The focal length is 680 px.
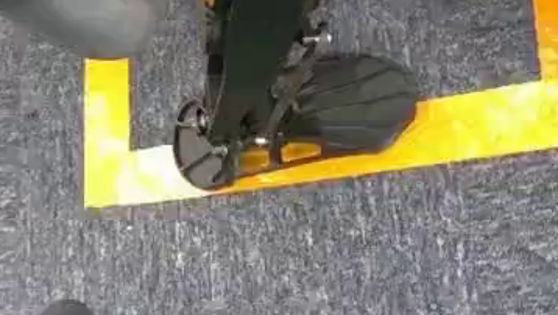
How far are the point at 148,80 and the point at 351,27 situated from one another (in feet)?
0.749

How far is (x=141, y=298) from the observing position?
2.282 feet

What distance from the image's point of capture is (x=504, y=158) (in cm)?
62.1

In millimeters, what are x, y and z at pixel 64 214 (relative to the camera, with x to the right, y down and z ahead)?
(-246, 65, 747)

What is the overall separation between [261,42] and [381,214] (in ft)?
0.856

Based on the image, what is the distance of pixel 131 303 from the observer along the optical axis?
698 mm

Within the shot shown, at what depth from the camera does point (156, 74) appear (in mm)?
749

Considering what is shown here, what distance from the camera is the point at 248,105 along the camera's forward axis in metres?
0.545

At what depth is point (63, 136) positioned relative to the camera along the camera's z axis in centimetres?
77.1

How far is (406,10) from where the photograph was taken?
676 millimetres

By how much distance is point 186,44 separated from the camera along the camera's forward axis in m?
0.748

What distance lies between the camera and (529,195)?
23.96 inches

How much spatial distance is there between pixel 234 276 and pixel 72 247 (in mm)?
199

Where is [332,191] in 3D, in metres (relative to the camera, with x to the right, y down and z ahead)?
(0.048, 0.032, 0.660)

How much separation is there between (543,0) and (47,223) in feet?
1.809

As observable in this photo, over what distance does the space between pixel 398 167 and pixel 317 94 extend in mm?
101

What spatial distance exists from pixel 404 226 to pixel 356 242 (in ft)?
0.149

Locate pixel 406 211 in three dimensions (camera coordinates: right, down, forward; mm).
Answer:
(111, 49, 636)
